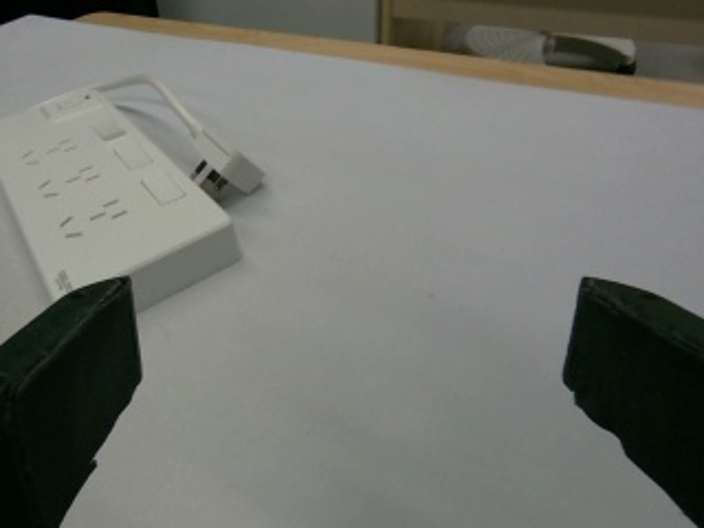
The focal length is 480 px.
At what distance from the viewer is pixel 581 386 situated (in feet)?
0.306

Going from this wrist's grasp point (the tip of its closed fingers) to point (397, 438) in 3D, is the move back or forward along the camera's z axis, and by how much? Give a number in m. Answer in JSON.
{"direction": "forward", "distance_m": 0.056}

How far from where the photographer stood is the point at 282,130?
1.099 feet

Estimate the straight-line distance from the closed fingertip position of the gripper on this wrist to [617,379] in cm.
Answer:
5.6

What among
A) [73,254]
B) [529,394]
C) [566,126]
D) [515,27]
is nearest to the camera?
[529,394]

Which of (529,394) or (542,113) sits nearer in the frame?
(529,394)

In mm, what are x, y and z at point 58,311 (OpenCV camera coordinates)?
(-47, 8, 72)

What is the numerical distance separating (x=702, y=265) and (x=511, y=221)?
8.4cm

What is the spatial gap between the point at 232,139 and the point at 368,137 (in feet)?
0.311

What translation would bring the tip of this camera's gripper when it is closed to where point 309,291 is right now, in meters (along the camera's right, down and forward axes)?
(-0.018, 0.006, 0.109)

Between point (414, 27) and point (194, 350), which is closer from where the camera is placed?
point (194, 350)

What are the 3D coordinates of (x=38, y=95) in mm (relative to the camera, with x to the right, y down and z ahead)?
(-277, -149, 396)

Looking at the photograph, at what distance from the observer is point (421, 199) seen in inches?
10.75

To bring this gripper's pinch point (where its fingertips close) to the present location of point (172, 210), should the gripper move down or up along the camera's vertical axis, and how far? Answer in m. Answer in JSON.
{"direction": "up", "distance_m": 0.033}

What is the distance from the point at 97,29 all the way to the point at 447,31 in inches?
64.52

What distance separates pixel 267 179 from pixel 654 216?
21.1 cm

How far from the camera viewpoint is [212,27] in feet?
1.877

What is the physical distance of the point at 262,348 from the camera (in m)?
0.198

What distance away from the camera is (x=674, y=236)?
0.247 m

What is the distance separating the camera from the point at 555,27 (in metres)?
1.335

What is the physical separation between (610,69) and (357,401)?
1986mm

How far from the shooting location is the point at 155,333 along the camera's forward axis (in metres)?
0.204

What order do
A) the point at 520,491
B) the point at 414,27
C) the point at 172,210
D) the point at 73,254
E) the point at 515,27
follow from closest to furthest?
1. the point at 520,491
2. the point at 73,254
3. the point at 172,210
4. the point at 515,27
5. the point at 414,27

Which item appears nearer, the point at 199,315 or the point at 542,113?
the point at 199,315

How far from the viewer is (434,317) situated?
8.24 inches

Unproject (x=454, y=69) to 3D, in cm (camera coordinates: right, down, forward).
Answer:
(9.4, -18.1, 45.3)
